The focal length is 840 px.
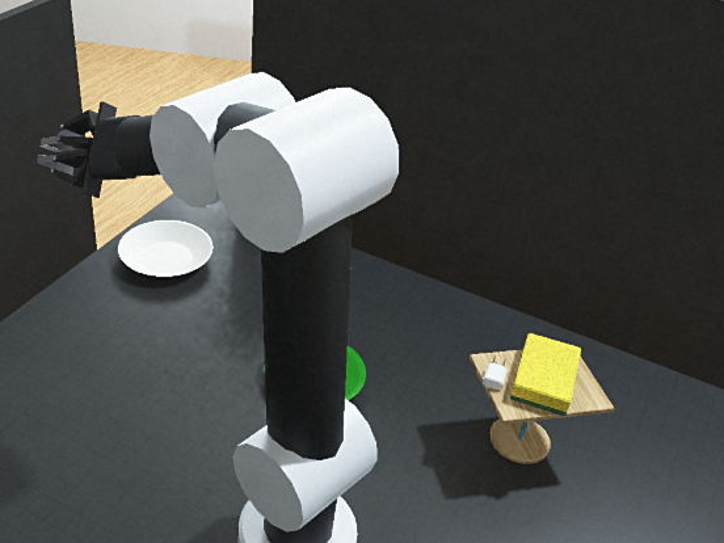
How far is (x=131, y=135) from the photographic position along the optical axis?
2.766ft

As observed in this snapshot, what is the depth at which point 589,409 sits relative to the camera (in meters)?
1.021

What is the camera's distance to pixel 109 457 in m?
1.016

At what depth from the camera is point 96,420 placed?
1.059 m

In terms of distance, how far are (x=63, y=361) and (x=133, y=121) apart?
0.433 metres

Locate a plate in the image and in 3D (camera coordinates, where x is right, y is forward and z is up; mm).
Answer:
(165, 248), at (-322, 1354, 38)

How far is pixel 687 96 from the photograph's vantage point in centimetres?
129.3

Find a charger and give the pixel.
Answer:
(495, 375)

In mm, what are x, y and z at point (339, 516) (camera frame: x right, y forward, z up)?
(-27, 950, -278)

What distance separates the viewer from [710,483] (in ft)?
3.623

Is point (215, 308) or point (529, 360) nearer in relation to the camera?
point (529, 360)

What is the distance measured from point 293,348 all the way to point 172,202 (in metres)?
0.809

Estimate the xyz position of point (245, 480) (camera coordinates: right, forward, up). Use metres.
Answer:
(-0.120, 0.852, -0.215)

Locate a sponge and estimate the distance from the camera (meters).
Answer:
(546, 374), 1.022 meters

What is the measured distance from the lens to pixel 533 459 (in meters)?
1.089

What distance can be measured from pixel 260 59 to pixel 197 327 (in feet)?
2.022

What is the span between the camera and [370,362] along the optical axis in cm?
120.5

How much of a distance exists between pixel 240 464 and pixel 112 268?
572mm
